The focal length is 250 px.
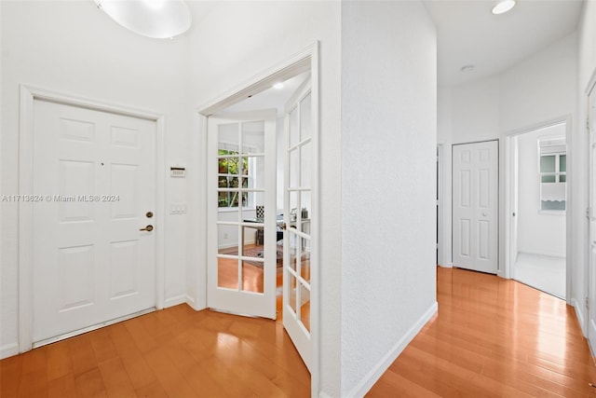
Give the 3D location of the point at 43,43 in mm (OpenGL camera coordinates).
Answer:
(-2028, 1239, -2004)

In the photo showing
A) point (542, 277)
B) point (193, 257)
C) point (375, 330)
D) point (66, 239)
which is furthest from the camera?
point (542, 277)

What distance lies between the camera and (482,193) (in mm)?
3885

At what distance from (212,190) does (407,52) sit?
7.10 ft

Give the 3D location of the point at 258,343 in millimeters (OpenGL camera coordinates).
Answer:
(-318, -1160, -2021)

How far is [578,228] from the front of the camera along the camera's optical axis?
248 cm

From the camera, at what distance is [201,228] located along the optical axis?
2.61 m

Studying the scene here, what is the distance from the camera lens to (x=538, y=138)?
4836 mm

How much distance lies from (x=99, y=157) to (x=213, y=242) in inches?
51.1

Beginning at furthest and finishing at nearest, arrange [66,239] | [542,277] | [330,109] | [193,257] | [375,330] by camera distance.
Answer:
1. [542,277]
2. [193,257]
3. [66,239]
4. [375,330]
5. [330,109]

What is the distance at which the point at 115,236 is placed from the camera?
240 cm

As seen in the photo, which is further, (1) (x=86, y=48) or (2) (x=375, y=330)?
(1) (x=86, y=48)

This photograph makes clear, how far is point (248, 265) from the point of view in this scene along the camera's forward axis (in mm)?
2504

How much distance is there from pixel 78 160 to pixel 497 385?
3.57 metres

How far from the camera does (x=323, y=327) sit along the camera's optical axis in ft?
4.72

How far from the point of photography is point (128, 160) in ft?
8.06

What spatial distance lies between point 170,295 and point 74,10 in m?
2.73

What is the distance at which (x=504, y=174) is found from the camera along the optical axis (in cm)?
362

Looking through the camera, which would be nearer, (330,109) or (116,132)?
(330,109)

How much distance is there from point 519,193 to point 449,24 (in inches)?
168

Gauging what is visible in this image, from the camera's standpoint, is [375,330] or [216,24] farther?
[216,24]

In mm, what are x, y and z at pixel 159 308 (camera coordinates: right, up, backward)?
(-1433, -1139, -2607)

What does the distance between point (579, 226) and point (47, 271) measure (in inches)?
189
